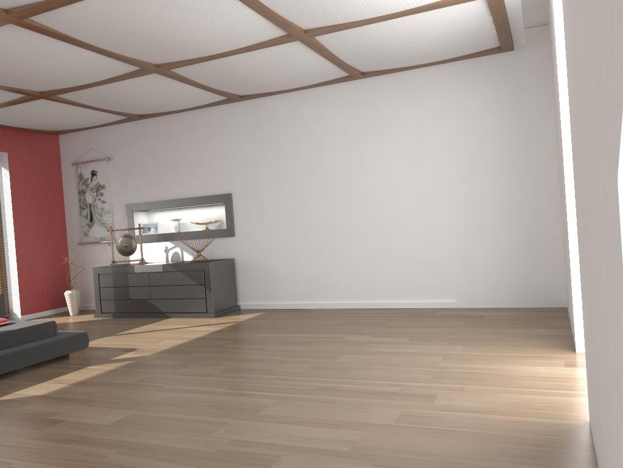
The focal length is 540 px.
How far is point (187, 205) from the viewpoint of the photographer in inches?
260

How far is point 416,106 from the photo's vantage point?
17.9 feet

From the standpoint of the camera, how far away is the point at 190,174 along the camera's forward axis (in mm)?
6586

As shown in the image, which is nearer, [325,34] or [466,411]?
[466,411]

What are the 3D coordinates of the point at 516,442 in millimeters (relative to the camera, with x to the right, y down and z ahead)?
(822, 832, 2161)

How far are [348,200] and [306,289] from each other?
110 centimetres

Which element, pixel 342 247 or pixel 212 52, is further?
pixel 342 247

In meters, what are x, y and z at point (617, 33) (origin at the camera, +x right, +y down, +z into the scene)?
(0.44, -0.29, 0.78)

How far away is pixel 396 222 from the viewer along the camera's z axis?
558 centimetres

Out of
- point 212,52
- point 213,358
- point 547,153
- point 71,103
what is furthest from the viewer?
point 71,103

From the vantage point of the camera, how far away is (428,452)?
213 centimetres

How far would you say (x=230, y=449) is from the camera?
7.53 feet

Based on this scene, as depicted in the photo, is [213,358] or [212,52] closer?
[213,358]

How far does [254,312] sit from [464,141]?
2.89 meters

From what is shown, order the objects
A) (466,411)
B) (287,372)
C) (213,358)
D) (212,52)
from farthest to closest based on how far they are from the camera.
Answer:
(212,52), (213,358), (287,372), (466,411)

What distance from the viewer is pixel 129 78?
4852 millimetres

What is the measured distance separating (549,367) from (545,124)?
2686mm

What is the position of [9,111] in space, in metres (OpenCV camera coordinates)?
(-3.18, -1.29, 5.68)

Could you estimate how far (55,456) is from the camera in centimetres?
236

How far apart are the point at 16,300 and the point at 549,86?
6.52 metres

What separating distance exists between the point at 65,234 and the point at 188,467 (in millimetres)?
6100

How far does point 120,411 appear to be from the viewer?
2917mm

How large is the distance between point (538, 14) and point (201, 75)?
3018mm
